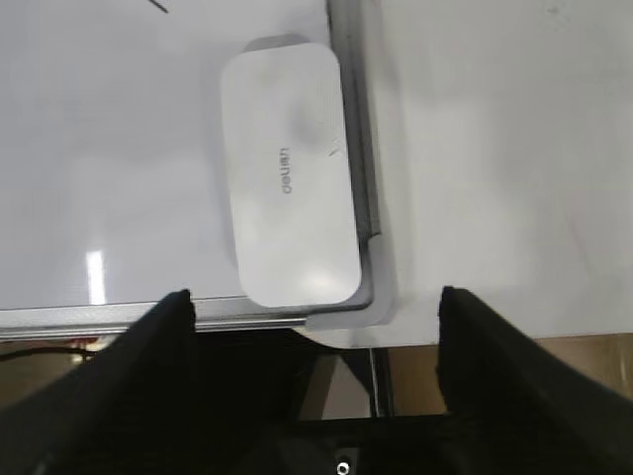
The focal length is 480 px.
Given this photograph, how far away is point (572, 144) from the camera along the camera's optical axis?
254 millimetres

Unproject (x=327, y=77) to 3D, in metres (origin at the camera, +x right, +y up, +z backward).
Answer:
(0.004, 0.068, -0.234)

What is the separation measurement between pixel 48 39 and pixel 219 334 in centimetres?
20.2

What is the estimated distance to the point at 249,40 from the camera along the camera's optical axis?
273 mm

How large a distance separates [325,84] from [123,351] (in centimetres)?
17.4

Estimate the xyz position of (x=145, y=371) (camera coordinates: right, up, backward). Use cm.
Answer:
(-3.2, -2.8, -8.9)

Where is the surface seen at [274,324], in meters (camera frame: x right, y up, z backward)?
(-0.024, -0.056, -0.258)

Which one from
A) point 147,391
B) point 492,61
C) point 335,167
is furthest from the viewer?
point 492,61

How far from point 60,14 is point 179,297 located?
257 mm

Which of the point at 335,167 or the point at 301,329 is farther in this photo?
the point at 301,329

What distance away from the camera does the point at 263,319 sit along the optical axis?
259mm

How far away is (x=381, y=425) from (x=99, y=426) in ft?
0.75

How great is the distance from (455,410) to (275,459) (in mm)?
194

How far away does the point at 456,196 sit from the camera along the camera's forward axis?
262mm

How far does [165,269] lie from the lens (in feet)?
0.90

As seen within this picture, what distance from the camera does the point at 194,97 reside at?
277 millimetres

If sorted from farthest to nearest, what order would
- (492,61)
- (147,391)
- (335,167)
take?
(492,61) > (335,167) > (147,391)

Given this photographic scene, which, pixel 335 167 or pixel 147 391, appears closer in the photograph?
pixel 147 391

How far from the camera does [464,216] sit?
0.26 m

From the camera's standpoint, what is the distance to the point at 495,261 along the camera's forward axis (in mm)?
259

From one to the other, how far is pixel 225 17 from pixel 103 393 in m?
0.24

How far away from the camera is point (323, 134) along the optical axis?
9.05 inches
